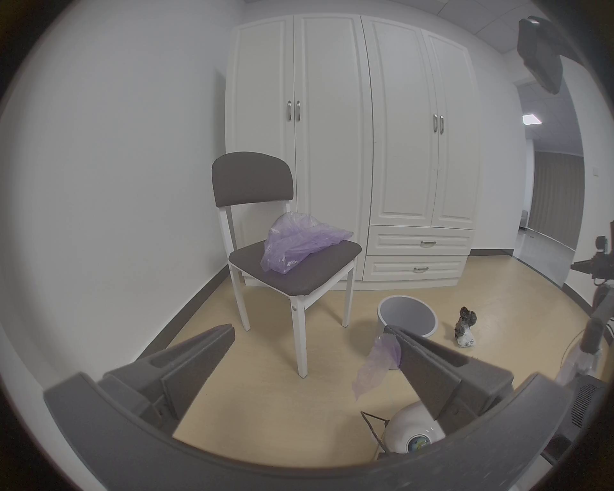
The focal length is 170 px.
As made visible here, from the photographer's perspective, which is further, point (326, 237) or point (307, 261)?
point (326, 237)

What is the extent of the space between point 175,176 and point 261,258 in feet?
2.296

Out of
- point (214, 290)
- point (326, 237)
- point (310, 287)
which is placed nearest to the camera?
point (310, 287)

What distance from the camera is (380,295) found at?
3.253 ft

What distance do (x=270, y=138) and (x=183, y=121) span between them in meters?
0.531

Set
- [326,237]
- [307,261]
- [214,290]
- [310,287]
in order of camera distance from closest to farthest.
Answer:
1. [310,287]
2. [307,261]
3. [326,237]
4. [214,290]

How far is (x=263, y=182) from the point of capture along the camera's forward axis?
25.42 inches

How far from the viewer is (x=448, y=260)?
90.8cm

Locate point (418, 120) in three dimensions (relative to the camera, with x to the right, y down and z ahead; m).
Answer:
(0.596, -0.677, 0.644)

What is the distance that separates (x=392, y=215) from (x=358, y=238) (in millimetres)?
234

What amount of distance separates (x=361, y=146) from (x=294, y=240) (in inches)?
24.75

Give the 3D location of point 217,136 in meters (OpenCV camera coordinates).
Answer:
(-0.674, -0.831, 1.011)

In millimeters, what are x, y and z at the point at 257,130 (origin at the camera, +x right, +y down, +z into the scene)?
(-260, -609, 745)

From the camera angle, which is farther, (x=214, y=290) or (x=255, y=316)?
(x=214, y=290)

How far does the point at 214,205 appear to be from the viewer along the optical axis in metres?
1.071

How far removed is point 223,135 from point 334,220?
112.2 cm

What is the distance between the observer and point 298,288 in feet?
1.224

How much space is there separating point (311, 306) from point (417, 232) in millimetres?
761

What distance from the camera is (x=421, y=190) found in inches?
30.88

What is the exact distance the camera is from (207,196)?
3.244 feet

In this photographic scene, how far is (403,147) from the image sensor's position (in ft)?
2.340

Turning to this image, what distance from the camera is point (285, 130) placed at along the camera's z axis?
2.421 ft

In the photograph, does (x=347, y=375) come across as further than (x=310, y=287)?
Yes
